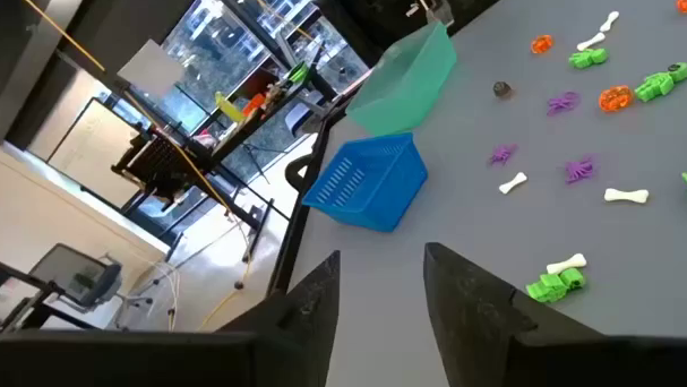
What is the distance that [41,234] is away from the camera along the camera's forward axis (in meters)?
3.88

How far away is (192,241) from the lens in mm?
4352

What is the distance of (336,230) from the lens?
504 mm

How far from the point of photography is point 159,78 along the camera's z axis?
3.04 m

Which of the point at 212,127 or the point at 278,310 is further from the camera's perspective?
the point at 212,127

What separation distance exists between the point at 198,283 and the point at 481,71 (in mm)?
3410

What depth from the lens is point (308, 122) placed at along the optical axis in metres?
2.78

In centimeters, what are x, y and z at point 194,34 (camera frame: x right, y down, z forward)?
(-129.3, -137.8, 319.2)

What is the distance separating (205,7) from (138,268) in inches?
121.44

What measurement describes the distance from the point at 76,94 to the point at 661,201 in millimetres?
4223

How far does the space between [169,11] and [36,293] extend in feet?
8.14

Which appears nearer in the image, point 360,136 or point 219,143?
point 360,136

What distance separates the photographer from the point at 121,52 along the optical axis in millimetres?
3134

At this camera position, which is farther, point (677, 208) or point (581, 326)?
point (677, 208)

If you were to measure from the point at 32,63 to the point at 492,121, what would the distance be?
13.227 feet

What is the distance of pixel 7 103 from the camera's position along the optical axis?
3.29m

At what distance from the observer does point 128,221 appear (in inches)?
171.71

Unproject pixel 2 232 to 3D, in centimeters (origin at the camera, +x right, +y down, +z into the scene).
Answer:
(-342.2, 39.3, 370.8)

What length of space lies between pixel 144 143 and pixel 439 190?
238.4 centimetres

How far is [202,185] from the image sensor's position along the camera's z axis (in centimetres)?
262.0

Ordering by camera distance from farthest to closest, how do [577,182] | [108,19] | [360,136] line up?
[108,19] > [360,136] > [577,182]

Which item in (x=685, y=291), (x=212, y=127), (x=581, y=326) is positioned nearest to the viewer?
(x=581, y=326)

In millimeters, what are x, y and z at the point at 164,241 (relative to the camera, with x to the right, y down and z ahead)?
(-2225, 600, 4579)
